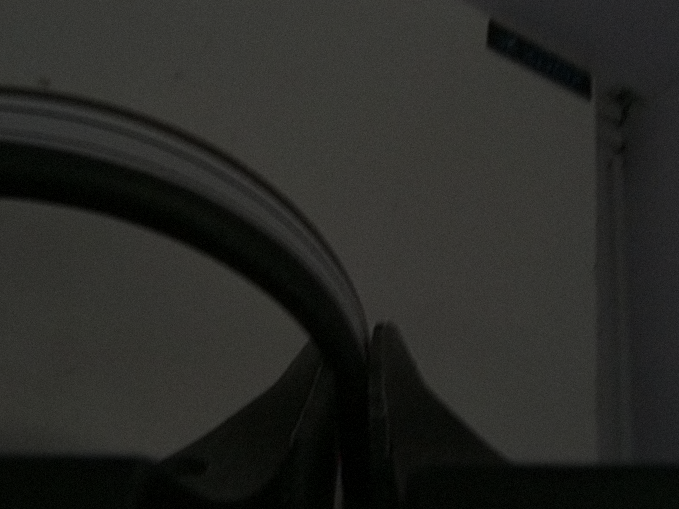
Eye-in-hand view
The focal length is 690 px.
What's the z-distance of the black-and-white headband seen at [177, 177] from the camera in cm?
Around 10.8 centimetres
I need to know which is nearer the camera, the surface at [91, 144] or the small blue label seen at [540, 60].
The surface at [91, 144]
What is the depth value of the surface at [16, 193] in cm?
Around 9.6 centimetres
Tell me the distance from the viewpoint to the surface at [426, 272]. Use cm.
Around 44.2 centimetres
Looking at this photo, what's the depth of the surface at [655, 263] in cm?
Around 53.8 centimetres
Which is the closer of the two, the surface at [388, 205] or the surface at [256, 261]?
The surface at [256, 261]
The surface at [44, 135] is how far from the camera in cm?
Around 10.2 centimetres
